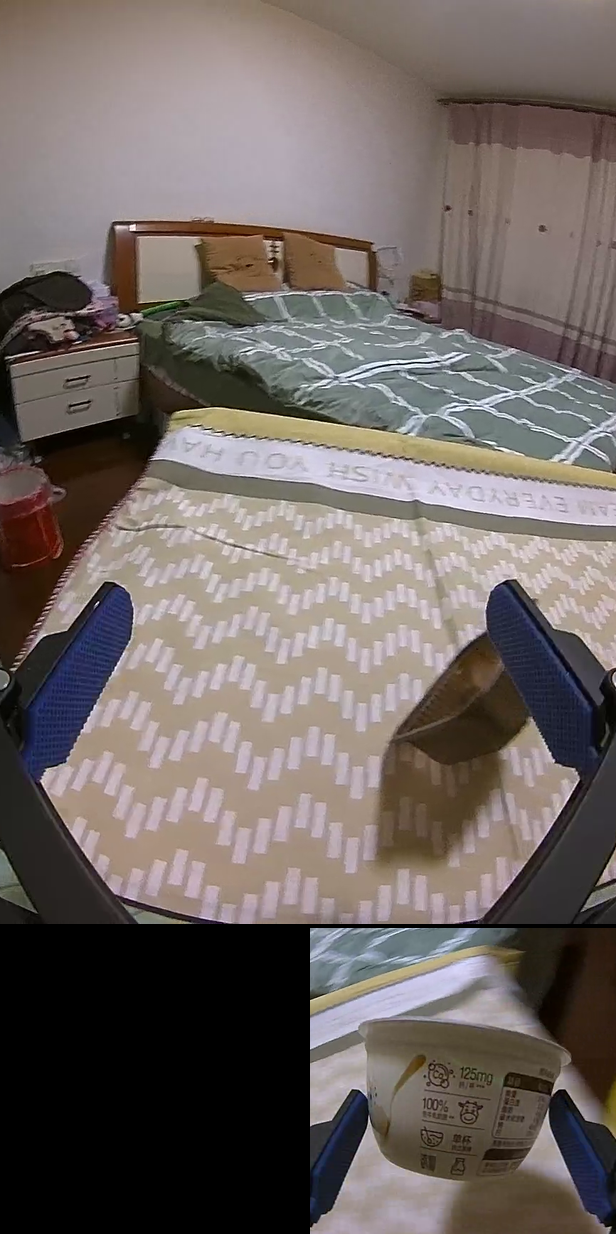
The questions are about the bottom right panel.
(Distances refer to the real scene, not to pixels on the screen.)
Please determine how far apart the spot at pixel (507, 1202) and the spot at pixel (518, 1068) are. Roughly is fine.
12 centimeters

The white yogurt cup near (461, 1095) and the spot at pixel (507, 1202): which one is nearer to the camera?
the white yogurt cup near (461, 1095)

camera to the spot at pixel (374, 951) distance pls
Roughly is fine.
91 centimeters

